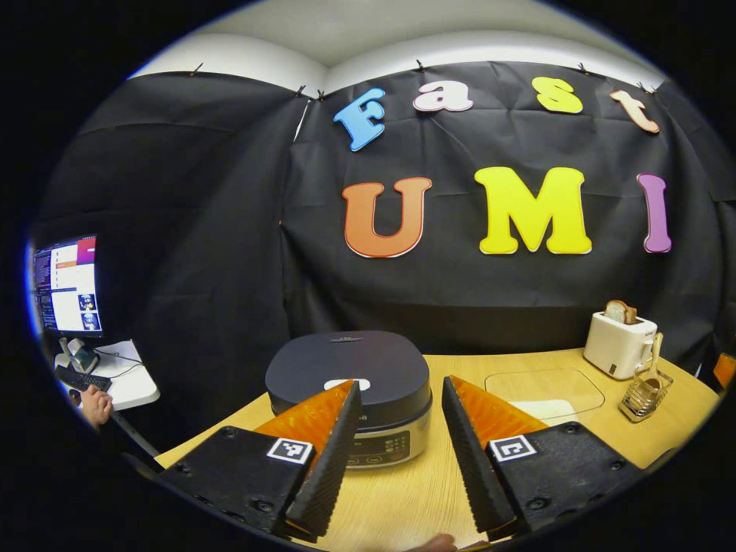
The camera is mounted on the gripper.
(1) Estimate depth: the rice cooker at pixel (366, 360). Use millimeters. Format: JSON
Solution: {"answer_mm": 306}
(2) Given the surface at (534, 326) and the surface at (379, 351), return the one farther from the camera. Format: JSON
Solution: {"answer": "surface at (534, 326)"}
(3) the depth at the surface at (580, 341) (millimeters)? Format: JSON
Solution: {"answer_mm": 503}
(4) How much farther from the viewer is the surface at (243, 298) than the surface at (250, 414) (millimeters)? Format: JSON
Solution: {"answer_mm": 410}
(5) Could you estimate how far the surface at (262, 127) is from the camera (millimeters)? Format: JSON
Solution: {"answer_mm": 768}
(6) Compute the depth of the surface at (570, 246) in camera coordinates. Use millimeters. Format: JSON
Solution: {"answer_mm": 470}
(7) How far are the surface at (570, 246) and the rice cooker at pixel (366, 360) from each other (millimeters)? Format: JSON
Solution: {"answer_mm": 594}
